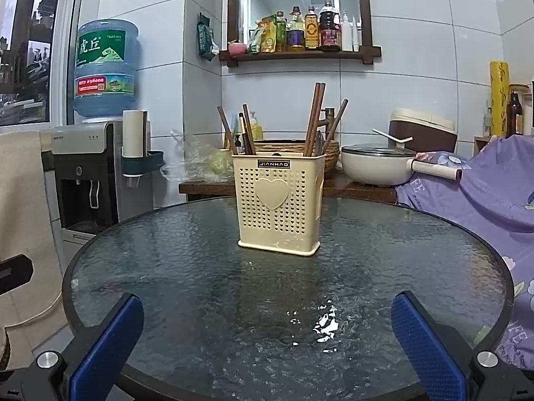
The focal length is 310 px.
The cream perforated utensil holder at 280,189 has a width of fourteen centimetres.
In the real scene, the pot at 366,163 and the cream perforated utensil holder at 280,189 are separated by sixty-two centimetres, point to point.
Comparing the pot at 366,163 with the cream perforated utensil holder at 280,189, the nearer to the camera is the cream perforated utensil holder.
